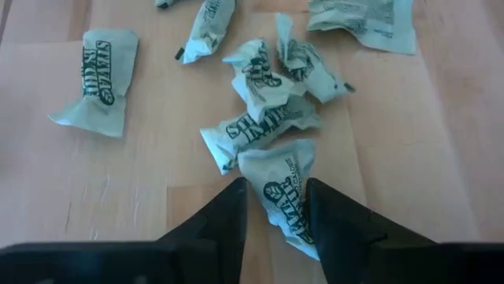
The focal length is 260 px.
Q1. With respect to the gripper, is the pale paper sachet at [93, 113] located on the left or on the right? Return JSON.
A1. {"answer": "left"}

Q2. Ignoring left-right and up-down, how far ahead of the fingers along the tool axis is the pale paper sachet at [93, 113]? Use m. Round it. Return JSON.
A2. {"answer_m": 0.01}

